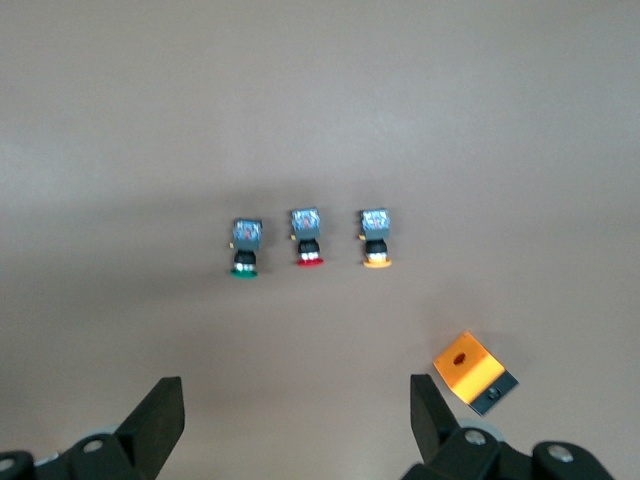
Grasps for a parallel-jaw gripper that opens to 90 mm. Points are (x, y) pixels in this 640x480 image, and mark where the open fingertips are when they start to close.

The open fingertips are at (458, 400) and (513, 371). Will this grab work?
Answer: Yes

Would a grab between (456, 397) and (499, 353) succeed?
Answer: Yes

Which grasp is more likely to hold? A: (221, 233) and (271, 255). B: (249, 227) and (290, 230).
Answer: A

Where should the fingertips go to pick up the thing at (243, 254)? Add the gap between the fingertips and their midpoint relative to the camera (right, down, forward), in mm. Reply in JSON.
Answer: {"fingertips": [[228, 244], [269, 247]], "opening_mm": 55, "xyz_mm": [-100, 6, 526]}

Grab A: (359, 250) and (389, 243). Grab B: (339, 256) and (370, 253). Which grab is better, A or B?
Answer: A

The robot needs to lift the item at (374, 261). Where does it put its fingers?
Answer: [[352, 237], [392, 233]]

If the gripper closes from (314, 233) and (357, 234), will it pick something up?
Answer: No

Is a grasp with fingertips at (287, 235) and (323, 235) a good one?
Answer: Yes

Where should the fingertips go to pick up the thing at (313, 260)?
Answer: [[284, 236], [327, 233]]

